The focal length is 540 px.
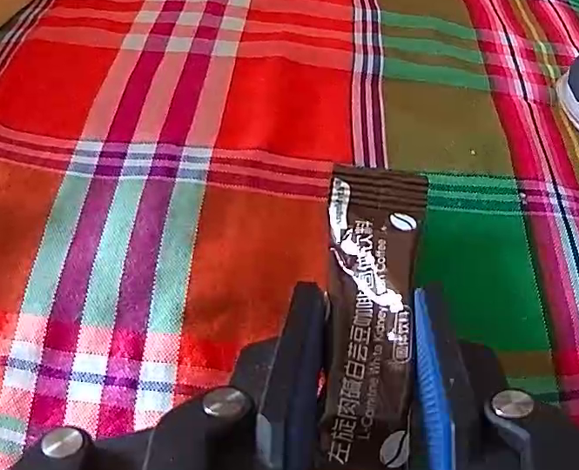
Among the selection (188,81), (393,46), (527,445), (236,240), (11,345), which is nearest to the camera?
(527,445)

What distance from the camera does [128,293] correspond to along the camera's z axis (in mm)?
128

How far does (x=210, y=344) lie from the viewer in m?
0.123

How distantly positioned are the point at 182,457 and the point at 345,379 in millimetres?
42

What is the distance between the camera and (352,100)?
0.567 ft

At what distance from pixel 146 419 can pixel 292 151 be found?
0.285 ft

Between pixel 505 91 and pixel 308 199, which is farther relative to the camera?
pixel 505 91

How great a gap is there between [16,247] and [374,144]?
0.110 metres

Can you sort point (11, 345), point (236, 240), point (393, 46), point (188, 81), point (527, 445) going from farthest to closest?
1. point (393, 46)
2. point (188, 81)
3. point (236, 240)
4. point (11, 345)
5. point (527, 445)

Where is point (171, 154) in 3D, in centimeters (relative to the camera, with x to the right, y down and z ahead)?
(-3.5, -2.3, 15.2)

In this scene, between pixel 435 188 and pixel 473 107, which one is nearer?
pixel 435 188

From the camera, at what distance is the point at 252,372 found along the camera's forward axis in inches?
3.78

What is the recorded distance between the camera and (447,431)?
3.00 inches

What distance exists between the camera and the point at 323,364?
0.342 feet

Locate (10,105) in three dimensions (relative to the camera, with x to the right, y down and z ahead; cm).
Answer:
(-9.3, -3.9, 15.6)

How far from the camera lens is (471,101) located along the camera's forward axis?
179mm

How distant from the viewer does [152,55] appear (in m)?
0.176

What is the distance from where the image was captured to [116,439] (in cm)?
8.1

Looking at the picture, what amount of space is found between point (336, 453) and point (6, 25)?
19.0 cm

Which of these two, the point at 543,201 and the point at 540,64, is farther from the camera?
the point at 540,64

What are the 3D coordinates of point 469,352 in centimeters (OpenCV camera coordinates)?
(3.3, 2.2, 9.4)

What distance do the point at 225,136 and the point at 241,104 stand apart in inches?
0.60

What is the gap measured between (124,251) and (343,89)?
3.59 inches
